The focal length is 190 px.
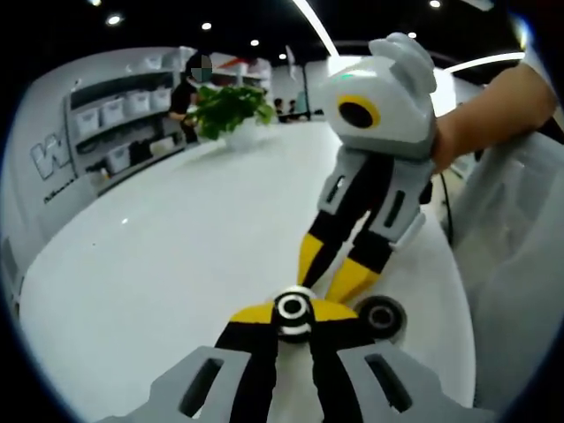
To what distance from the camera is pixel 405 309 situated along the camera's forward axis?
0.11 m

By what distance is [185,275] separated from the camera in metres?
0.18

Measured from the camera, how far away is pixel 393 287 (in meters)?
0.14

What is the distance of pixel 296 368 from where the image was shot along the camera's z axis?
0.09 meters

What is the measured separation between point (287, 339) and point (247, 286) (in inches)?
2.60

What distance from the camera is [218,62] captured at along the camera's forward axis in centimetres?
267.4

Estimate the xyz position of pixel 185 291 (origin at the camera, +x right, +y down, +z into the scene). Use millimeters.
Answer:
(-98, 80, 158)

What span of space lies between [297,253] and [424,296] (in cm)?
13.7

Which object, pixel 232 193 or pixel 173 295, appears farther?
pixel 232 193

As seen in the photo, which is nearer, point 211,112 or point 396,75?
point 396,75

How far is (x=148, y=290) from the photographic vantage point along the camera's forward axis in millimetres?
157

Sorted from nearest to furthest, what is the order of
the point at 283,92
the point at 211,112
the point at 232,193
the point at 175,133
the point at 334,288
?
1. the point at 334,288
2. the point at 232,193
3. the point at 211,112
4. the point at 175,133
5. the point at 283,92

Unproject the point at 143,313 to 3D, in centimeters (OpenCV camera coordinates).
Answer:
(-14.1, 10.1, 13.1)

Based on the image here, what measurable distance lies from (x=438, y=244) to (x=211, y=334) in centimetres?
25.6

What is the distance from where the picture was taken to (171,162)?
2.705 ft

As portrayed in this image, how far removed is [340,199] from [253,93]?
2.210 feet

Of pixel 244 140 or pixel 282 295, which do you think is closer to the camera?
pixel 282 295

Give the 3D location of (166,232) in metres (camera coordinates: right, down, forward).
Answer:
(-0.183, 0.032, 0.256)

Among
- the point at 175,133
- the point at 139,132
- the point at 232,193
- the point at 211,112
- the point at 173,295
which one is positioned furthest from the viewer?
the point at 175,133

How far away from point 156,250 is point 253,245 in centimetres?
14.5

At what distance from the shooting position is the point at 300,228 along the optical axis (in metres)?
0.23

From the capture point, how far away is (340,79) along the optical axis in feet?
0.28

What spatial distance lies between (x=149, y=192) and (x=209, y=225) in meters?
0.35
